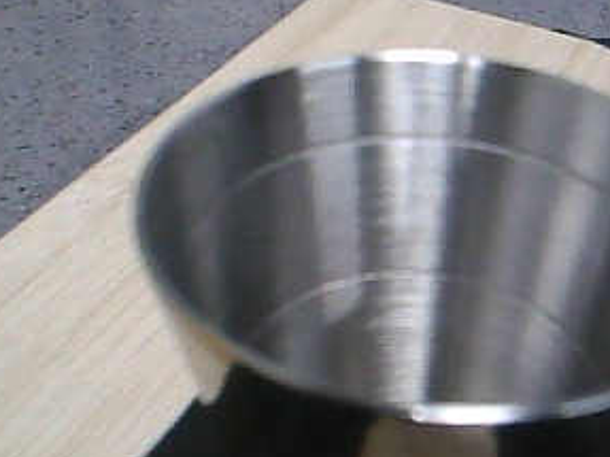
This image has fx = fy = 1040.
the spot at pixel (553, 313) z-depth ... 4 in
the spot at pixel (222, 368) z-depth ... 3 in
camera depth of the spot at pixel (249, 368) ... 3 in
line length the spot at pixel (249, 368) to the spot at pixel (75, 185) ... 9 in
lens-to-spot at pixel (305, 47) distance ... 14 in
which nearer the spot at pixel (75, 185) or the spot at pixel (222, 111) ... the spot at pixel (222, 111)
